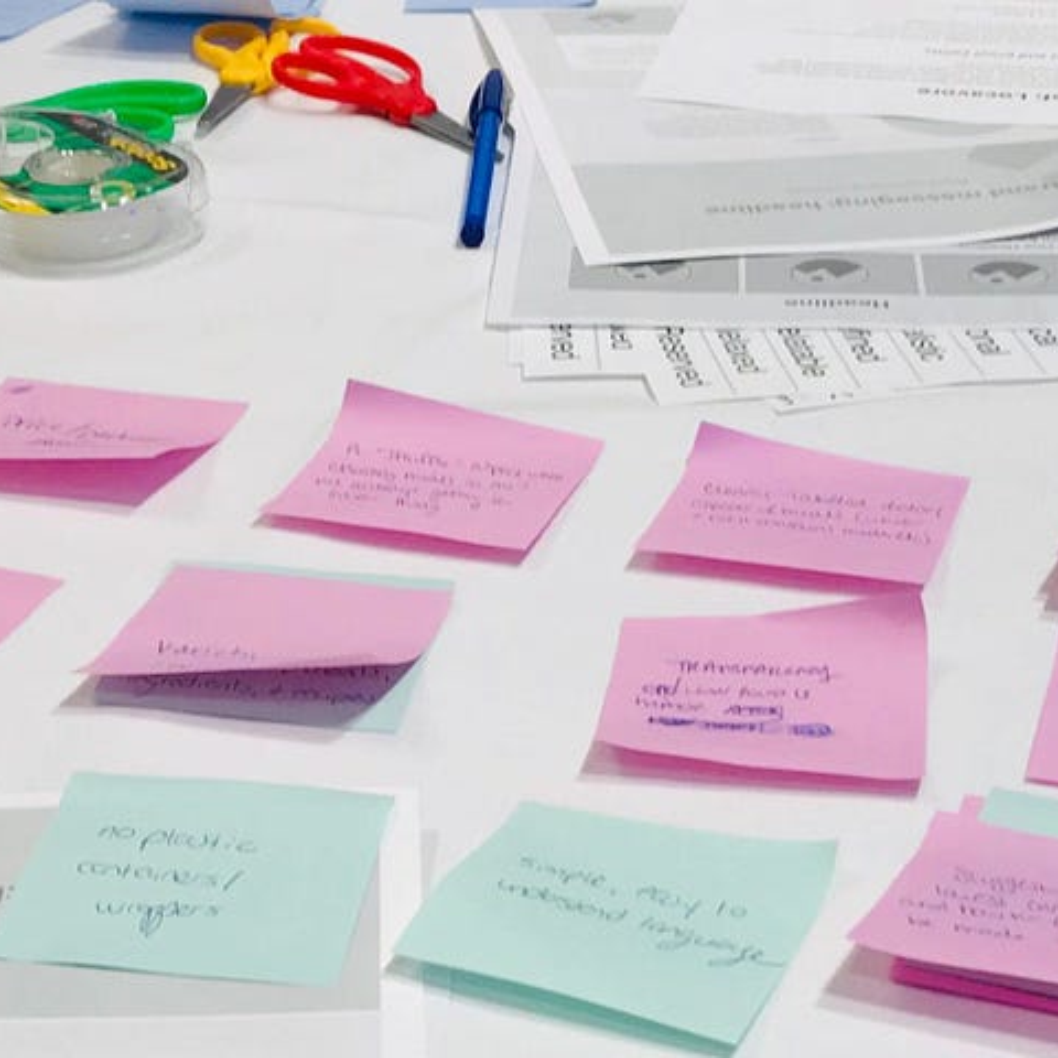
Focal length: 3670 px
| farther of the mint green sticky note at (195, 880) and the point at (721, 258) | The point at (721, 258) |
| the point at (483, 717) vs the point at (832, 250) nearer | The point at (483, 717) |
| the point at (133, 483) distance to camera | 909 millimeters |
